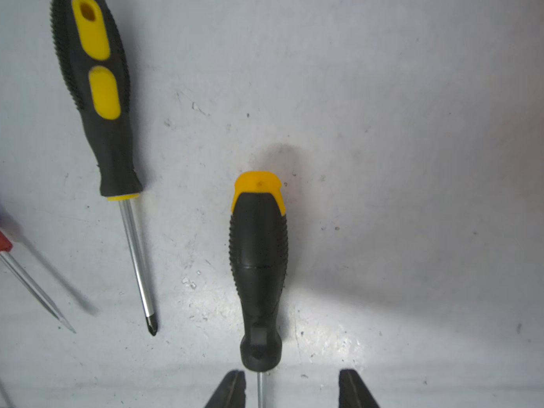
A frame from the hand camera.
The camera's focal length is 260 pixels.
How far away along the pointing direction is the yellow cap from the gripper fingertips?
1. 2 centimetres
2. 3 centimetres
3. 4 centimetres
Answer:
3. 4 centimetres
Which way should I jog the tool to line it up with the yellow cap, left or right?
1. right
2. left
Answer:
2. left
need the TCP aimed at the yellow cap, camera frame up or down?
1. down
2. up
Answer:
2. up
